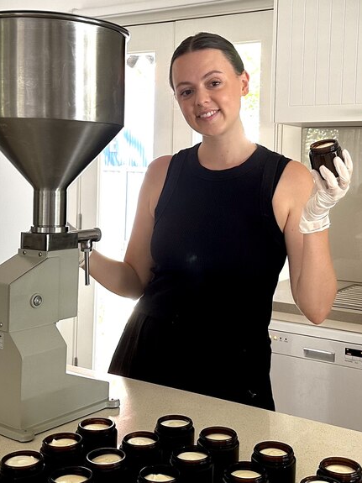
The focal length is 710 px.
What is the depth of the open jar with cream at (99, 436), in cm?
117.4
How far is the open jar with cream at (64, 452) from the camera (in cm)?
109.8
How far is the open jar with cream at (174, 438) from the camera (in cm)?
115.0
